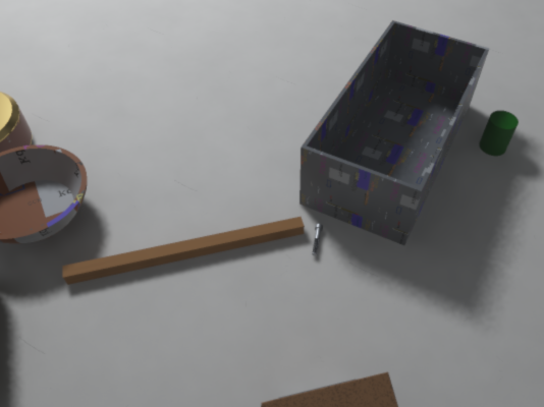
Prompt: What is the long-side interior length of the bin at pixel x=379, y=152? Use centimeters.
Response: 18.2

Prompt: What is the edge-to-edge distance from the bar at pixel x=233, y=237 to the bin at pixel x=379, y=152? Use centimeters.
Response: 1.8

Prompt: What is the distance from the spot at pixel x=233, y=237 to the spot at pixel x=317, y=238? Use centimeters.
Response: 6.3

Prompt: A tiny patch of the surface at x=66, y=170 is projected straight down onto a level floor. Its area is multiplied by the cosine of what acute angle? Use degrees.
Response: 59

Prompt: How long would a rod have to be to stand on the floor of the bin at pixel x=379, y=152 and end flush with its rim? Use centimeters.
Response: 6.0

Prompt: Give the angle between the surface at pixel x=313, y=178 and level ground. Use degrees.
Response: 90

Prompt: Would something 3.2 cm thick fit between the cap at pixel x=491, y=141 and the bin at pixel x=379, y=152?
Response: no

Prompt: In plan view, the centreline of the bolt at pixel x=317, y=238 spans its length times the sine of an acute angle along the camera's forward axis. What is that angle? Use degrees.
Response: 79

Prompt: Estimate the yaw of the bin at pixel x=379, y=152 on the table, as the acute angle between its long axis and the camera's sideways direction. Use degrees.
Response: 61

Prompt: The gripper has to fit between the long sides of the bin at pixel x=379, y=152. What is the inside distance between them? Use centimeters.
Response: 8.5

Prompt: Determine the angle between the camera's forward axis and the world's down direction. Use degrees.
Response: 40

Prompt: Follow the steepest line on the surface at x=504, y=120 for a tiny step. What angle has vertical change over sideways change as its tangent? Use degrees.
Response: 0

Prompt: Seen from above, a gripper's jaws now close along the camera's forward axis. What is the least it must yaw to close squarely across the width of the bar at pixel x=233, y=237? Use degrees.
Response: 14

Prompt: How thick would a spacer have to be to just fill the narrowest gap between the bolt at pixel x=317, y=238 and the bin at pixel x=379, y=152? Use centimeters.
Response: 1.4

